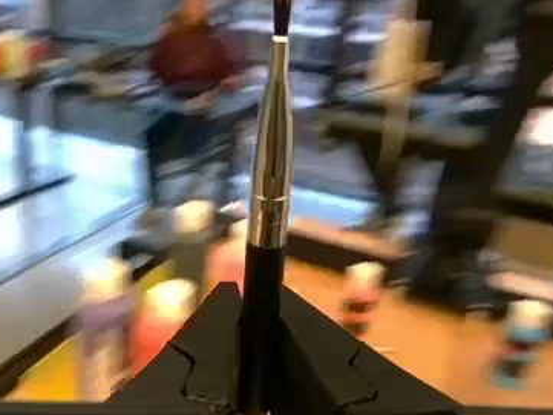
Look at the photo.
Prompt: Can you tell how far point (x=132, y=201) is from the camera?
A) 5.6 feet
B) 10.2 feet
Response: B) 10.2 feet

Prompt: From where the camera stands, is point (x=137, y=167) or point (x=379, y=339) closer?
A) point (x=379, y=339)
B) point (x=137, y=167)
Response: A) point (x=379, y=339)

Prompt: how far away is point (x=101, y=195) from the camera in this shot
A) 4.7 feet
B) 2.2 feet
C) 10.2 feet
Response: C) 10.2 feet

